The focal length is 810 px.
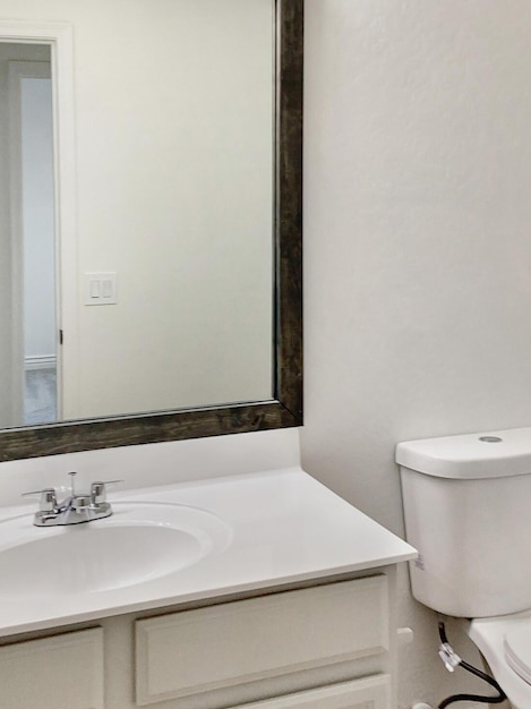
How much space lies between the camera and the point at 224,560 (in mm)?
1304

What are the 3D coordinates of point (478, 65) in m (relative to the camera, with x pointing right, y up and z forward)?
(0.50, 0.68, 1.92)

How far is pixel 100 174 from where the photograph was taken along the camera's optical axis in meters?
1.61

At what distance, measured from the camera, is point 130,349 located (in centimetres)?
166

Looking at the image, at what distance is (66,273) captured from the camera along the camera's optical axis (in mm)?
1597

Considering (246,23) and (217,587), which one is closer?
(217,587)

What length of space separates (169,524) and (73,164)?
28.4 inches

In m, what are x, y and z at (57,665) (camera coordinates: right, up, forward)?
(-0.30, -0.44, 1.15)

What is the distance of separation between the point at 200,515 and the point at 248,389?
13.0 inches

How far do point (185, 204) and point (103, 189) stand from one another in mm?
171

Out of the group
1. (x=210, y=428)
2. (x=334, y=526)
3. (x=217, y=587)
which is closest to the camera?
(x=217, y=587)

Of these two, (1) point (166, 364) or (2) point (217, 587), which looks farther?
(1) point (166, 364)

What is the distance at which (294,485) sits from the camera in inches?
66.8

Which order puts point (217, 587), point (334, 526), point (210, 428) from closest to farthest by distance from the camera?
point (217, 587)
point (334, 526)
point (210, 428)

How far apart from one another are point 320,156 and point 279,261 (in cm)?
25

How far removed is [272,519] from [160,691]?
392 millimetres

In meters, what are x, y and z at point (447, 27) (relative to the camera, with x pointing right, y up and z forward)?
(0.42, 0.76, 1.89)

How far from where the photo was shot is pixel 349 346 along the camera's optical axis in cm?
184

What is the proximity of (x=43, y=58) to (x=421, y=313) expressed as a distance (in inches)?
39.0

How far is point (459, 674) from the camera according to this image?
203 cm

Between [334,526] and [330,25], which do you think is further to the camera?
[330,25]

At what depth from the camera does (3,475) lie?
156 cm

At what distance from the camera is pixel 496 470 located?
1784 millimetres
